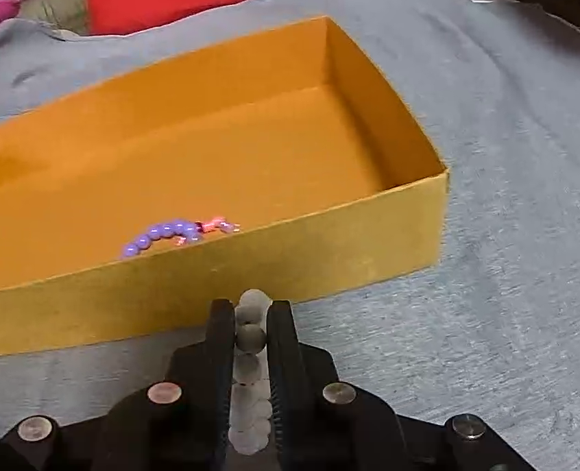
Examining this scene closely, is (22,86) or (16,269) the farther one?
(22,86)

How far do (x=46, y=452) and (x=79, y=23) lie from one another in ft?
3.50

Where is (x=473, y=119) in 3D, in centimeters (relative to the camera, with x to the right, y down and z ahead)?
(13.3, -7.9, 27.3)

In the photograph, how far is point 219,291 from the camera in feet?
0.62

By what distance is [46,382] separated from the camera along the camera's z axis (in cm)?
20.1

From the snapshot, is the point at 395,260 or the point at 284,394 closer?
the point at 284,394

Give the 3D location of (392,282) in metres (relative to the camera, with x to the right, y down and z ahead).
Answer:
(0.053, 0.025, 0.213)

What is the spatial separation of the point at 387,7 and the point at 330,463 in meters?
0.49

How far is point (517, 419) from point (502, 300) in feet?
0.20

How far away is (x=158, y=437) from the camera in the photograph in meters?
0.07

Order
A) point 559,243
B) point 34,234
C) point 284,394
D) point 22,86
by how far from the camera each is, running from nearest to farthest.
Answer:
point 284,394 → point 559,243 → point 34,234 → point 22,86

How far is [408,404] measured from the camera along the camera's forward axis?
169mm

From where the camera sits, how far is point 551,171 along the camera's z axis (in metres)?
0.23

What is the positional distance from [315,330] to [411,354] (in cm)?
4.8

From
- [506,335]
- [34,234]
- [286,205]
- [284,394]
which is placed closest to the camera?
[284,394]

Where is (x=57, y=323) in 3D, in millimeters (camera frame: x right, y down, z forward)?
(-120, 49, 194)

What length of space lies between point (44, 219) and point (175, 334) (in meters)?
0.17

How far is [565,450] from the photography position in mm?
137

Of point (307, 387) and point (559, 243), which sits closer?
point (307, 387)

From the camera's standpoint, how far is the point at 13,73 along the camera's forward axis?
486 millimetres

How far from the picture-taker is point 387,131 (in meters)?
0.24

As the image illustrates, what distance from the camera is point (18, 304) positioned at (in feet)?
0.58

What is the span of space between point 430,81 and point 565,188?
0.14 m
